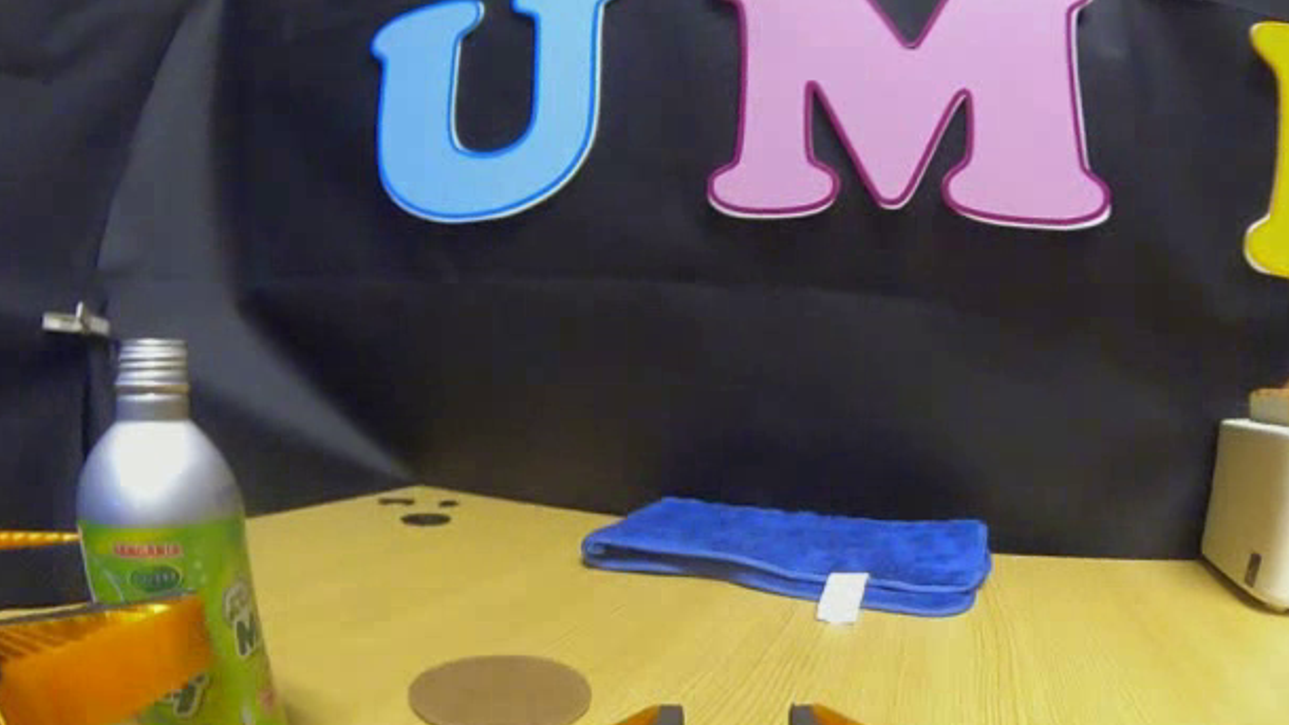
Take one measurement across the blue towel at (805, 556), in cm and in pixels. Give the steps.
Physical span ~ 37.3 cm
Edges: (584, 539), (987, 570)
Apparent span = sqrt((987 - 584)**2 + (570 - 539)**2) = 404 px
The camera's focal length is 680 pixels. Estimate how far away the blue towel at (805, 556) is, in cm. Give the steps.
Depth = focal length * physical span / apparent span = 680 * 37.3 / 404 = 62.8 cm
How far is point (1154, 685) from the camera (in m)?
0.337
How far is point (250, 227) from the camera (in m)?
0.830
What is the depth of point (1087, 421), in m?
0.625
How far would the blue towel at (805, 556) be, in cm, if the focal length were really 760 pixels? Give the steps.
Depth = focal length * physical span / apparent span = 760 * 37.3 / 404 = 70.2 cm
